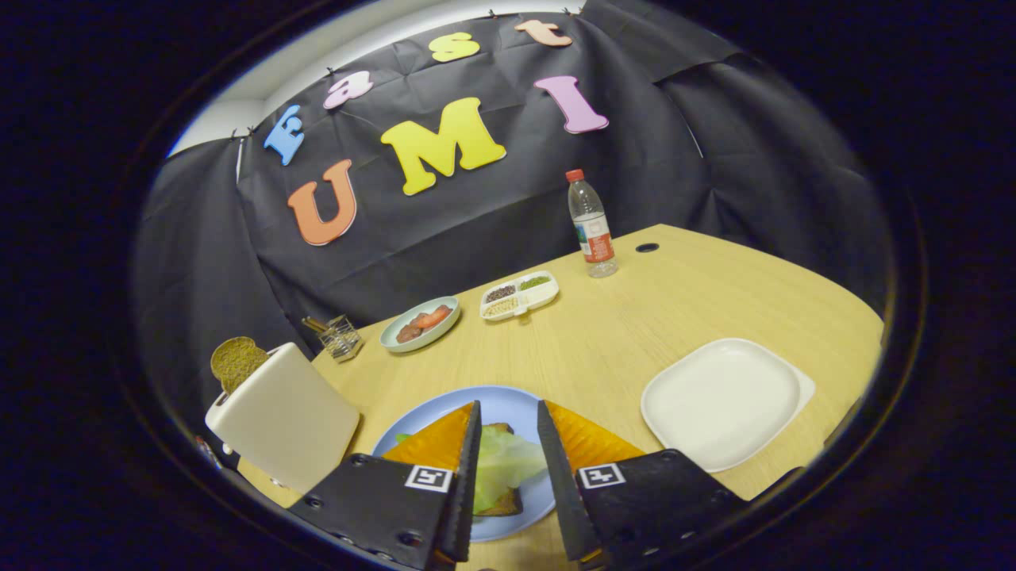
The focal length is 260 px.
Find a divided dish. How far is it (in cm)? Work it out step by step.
Location: (520, 295)
Edges: (479, 311), (557, 282)
Apparent span = √((557 − 479)² + (311 − 282)²) = 83 px
Physical span ≈ 17.0 cm
Depth = focal length × physical span / apparent span = 260 × 17.0 / 83 = 53.3 cm
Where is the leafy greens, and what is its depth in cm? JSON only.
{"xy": [504, 464], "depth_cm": 14.5}
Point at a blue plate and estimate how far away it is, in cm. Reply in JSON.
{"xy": [508, 400], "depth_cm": 23.4}
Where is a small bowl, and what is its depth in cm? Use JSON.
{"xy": [421, 323], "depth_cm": 54.2}
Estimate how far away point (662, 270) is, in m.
0.397
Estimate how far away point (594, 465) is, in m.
0.070
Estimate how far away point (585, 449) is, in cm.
8.5
